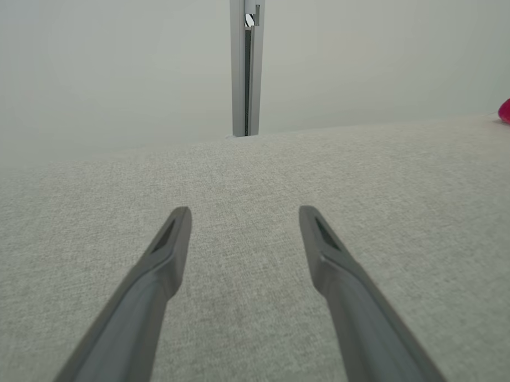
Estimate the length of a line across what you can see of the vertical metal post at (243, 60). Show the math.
Actual size ≈ 6.1 cm
Edge pixels: (231, 60), (261, 60)
Apparent size = 261 - 231 = 30 px
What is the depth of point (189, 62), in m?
0.536
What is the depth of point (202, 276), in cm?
13.8
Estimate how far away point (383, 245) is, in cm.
15.6
